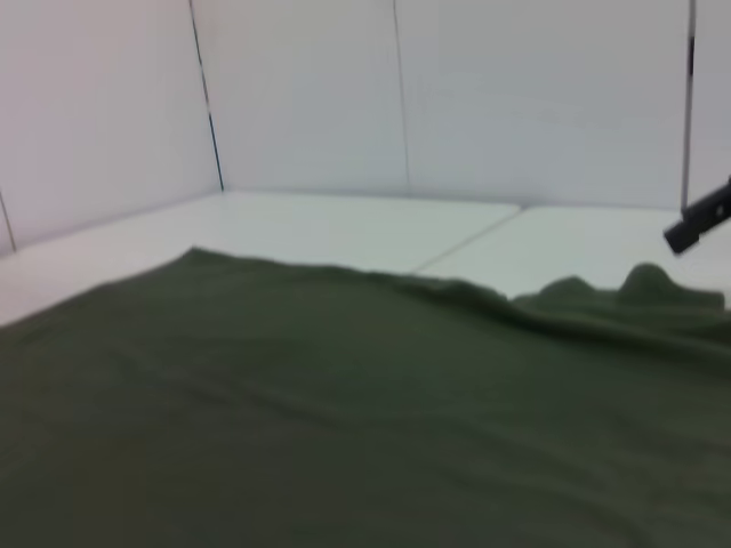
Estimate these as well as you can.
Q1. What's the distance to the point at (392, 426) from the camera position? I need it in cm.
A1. About 41.3 cm.

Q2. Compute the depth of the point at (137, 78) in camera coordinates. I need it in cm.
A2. Roughly 106.1 cm from the viewpoint.

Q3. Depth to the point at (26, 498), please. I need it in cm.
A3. I'd estimate 38.0 cm.

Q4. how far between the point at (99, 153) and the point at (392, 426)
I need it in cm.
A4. I get 78.2 cm.

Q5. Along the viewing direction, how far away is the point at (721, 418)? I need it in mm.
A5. It's roughly 389 mm from the lens.

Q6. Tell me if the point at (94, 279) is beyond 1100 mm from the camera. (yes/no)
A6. No.

